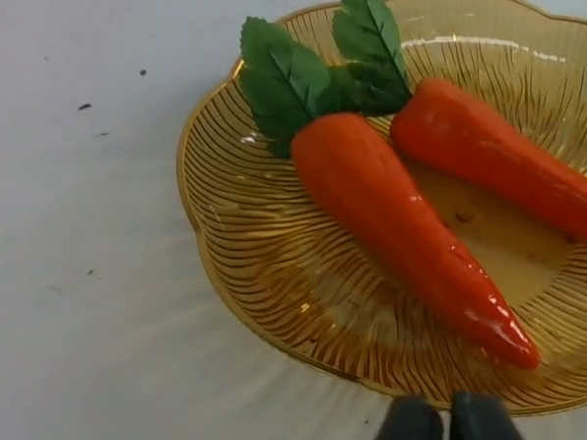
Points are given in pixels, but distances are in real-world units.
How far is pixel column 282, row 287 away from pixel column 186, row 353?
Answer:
1.8 in.
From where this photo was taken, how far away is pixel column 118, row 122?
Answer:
17.6 in.
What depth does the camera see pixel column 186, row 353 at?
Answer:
14.3 in.
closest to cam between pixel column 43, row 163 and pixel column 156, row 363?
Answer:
Pixel column 156, row 363.
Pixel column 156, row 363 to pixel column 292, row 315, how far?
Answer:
2.2 in.
